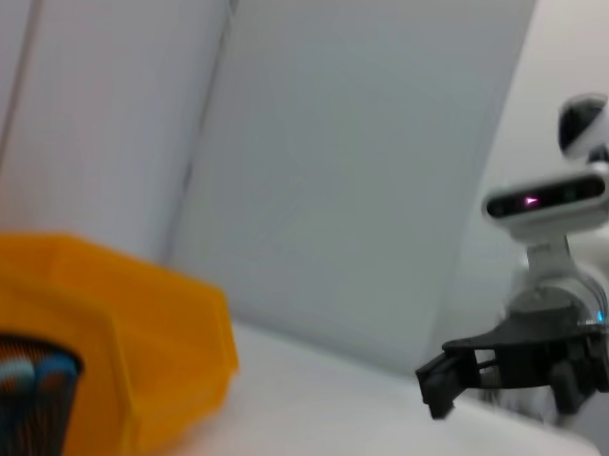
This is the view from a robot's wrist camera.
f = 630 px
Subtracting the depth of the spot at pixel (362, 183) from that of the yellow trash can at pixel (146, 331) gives -29.4 centimeters.
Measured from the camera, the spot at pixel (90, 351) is 41.9 centimeters away.
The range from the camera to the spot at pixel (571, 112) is 201.5 centimeters.
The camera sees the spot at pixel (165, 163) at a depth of 83.2 centimeters.
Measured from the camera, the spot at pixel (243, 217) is 89.1 centimeters away.
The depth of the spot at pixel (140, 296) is 55.3 centimeters.
